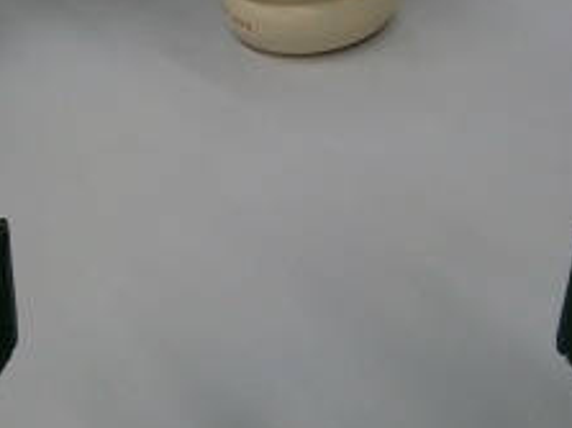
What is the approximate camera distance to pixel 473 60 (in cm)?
30.2

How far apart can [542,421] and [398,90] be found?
0.17 meters

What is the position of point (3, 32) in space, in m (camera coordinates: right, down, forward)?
(-0.202, -0.131, 0.377)

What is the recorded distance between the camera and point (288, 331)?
7.75 inches

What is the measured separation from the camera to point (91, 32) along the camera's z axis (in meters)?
0.36

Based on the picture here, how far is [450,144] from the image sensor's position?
0.26 m

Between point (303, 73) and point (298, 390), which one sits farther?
point (303, 73)

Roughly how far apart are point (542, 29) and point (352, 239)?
185 mm

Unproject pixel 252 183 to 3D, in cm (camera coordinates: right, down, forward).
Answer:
(-1.5, -1.4, 25.0)

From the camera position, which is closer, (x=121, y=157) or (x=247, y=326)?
(x=247, y=326)

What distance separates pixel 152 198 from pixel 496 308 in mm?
145

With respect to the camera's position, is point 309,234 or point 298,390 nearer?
point 298,390

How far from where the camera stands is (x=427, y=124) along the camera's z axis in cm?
26.9

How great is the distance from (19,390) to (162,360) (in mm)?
51

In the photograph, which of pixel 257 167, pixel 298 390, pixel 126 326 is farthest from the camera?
pixel 257 167

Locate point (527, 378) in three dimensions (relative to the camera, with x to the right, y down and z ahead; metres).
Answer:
(0.073, 0.050, 0.180)

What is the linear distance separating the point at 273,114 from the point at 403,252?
0.349 ft

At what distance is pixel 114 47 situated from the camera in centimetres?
34.7

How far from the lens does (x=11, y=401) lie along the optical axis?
0.18 metres

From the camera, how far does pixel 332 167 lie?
252 mm

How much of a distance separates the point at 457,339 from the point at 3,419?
0.15 metres

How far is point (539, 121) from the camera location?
26.3cm

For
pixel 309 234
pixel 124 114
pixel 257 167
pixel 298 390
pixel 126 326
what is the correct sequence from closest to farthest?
pixel 298 390
pixel 126 326
pixel 309 234
pixel 257 167
pixel 124 114
